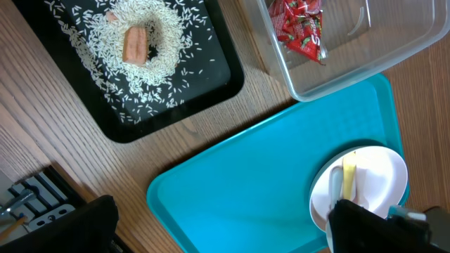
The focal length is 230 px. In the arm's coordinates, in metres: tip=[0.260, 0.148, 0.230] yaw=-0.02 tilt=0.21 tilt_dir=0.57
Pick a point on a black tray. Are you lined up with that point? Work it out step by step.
Black tray: at (205, 94)
Where the gripper would land: (196, 94)
Error right in the image ≈ 0.013 m
Error up in the image ≈ 0.000 m
Image right, in the arm's axes = (cos(yaw), sin(yaw)) = (cos(-0.02), sin(-0.02)) = (1.000, -0.020)
Image up, in the arm's axes = (-sin(yaw), cos(yaw)) = (0.020, 1.000)
Move = error right * image right + error up * image up = 0.013 * (1.000, -0.020) + 0.000 * (0.020, 1.000) = (0.013, 0.000) m
New position = tip + move = (0.260, 0.148) + (0.013, 0.000) = (0.273, 0.148) m
Distance to move = sqrt(0.013^2 + 0.000^2) = 0.013 m
Lined up (within 0.02 m)? 0.013 < 0.02, so yes
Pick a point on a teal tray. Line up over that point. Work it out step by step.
Teal tray: at (227, 201)
Where the gripper would land: (196, 94)
Error right in the image ≈ 0.048 m
Error up in the image ≈ -0.182 m
Image right, in the arm's axes = (cos(yaw), sin(yaw)) = (cos(-0.02), sin(-0.02)) = (1.000, -0.020)
Image up, in the arm's axes = (-sin(yaw), cos(yaw)) = (0.020, 1.000)
Move = error right * image right + error up * image up = 0.048 * (1.000, -0.020) + (-0.182) * (0.020, 1.000) = (0.044, -0.183) m
New position = tip + move = (0.260, 0.148) + (0.044, -0.183) = (0.304, -0.035) m
Distance to move = sqrt(0.044^2 + (-0.183)^2) = 0.188 m
Lined up already (within 0.02 m)? 0.188 >= 0.02, so no
